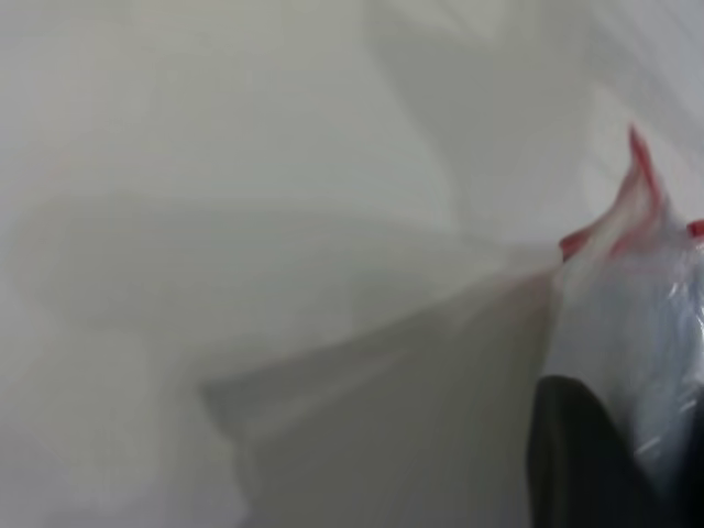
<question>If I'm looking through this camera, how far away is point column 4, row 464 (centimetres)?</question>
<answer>Roughly 14.3 cm</answer>
